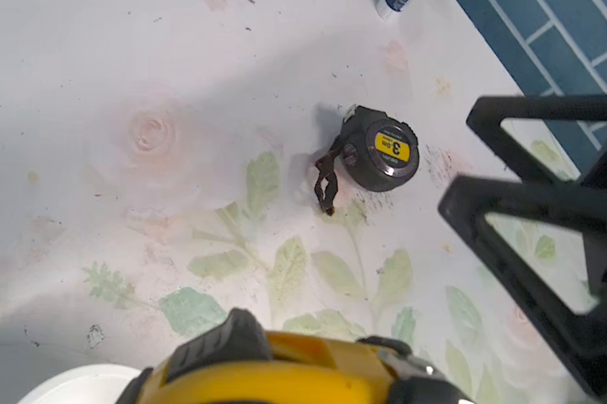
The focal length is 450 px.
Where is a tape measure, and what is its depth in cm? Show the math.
Position in the image: (375, 143)
Endpoints: (318, 170), (412, 131)
Size in pixels = √((412 − 318)² + (170 − 131)²) = 102 px
True size ≈ 8.6 cm
Distance = focal length × true size ÷ size in pixels = 450 × 8.6 ÷ 102 = 37.9 cm
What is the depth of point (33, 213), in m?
0.287
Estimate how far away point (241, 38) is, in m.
0.398
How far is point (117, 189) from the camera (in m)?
0.312
